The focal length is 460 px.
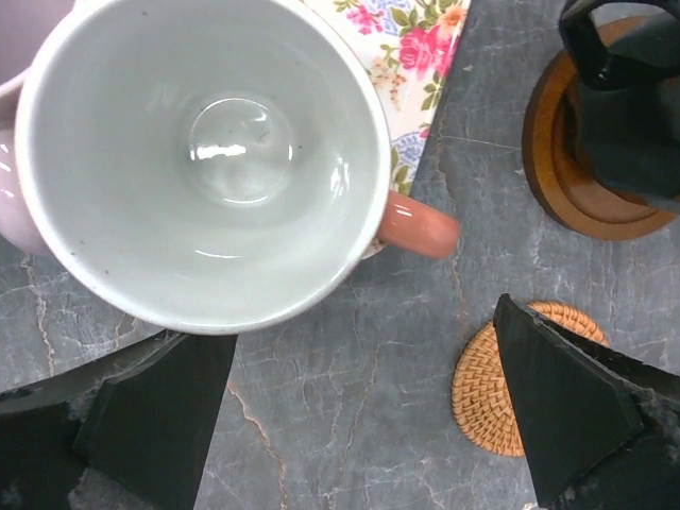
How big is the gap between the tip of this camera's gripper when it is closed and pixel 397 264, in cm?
8.7

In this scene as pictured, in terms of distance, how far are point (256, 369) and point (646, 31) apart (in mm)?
218

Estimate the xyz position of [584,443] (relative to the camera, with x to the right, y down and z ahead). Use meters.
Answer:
(0.047, 0.036, 0.085)

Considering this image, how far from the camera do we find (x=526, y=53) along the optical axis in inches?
8.47

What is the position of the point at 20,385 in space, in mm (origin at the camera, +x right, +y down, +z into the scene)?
(-147, 60, 220)

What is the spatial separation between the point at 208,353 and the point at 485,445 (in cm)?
20.2

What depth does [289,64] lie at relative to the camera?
0.118 m

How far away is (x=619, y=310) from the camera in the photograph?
0.849 feet

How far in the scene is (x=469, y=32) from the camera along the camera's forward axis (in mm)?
209

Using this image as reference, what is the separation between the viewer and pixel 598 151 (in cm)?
18.0

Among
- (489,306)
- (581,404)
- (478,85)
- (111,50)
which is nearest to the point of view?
(581,404)

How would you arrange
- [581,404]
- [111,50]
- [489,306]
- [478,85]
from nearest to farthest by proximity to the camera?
[581,404] < [111,50] < [478,85] < [489,306]

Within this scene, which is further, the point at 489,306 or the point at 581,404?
the point at 489,306

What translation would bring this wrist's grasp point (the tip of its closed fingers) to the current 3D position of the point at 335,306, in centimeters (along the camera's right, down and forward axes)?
(-1.0, 0.9, 8.3)

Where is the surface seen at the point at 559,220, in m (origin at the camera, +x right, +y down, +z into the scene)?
(0.115, -0.018, 0.232)

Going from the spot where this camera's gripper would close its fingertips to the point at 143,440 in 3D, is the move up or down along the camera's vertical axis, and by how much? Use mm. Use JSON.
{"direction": "down", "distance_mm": 19}

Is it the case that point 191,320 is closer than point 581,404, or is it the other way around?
point 581,404

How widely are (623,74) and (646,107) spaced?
0.87 inches

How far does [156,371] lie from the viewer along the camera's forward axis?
9.5cm

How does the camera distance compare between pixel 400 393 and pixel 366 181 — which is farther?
pixel 400 393

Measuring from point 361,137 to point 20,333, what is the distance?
0.191 m

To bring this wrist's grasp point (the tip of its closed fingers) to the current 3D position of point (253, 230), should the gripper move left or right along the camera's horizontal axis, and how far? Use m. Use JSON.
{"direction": "left", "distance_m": 0.034}

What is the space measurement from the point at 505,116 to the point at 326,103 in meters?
0.135

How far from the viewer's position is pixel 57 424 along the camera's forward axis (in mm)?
66

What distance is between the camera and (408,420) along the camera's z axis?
0.839 ft

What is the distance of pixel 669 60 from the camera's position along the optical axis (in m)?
0.137

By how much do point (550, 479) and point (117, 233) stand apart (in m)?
0.119
